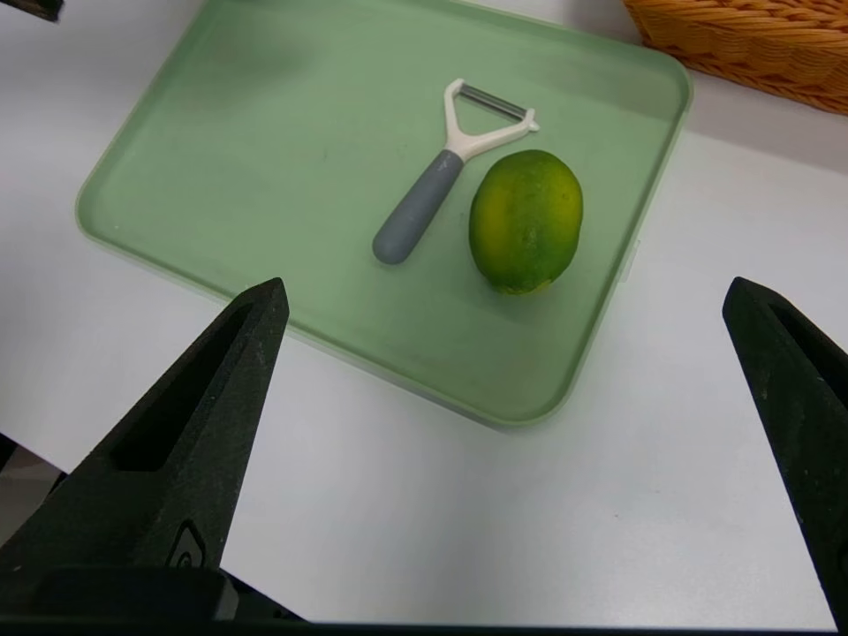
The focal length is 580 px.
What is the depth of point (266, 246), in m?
0.39
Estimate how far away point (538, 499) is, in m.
0.32
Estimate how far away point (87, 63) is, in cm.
47.3
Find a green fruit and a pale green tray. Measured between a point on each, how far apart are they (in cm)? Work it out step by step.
Green fruit: at (526, 217), depth ~ 30.2 cm
Pale green tray: at (278, 140), depth ~ 41.8 cm
Difference across the image ~ 18.3 cm
Depth difference = 41.8 - 30.2 = 11.6 cm
Distance = sqrt(difference across the image**2 + depth difference**2) = sqrt(18.3**2 + 11.6**2) = 21.7 cm
